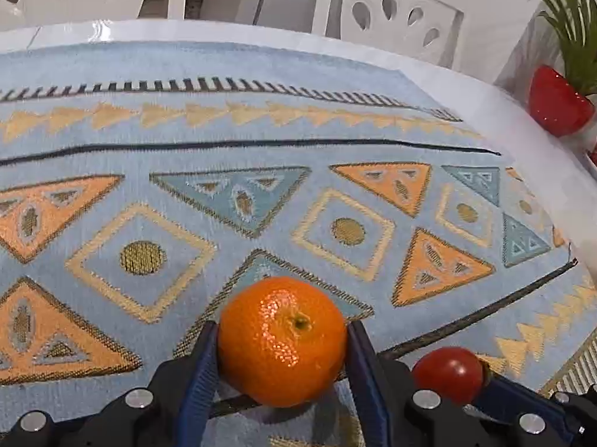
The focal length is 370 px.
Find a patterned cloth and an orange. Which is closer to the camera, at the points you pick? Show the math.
Patterned cloth: at (45, 181), depth ~ 14.5 cm
Orange: at (281, 340), depth ~ 10.2 cm
Comparison: 10.2 < 14.5
Closer: orange
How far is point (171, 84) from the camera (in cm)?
22.6
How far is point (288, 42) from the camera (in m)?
0.376
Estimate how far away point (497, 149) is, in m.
0.319
